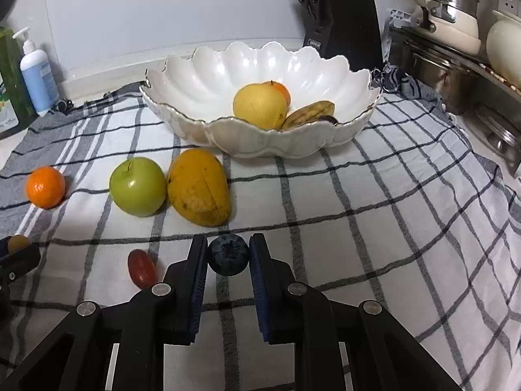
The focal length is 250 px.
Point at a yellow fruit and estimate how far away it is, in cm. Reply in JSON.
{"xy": [198, 184], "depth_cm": 18.9}
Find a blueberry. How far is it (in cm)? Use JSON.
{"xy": [229, 251], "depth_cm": 11.2}
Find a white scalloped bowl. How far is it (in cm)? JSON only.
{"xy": [193, 94], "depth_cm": 34.7}
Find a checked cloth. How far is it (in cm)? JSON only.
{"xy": [399, 218], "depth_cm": 18.7}
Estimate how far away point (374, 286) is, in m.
0.144
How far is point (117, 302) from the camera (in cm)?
14.7
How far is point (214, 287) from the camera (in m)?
0.157
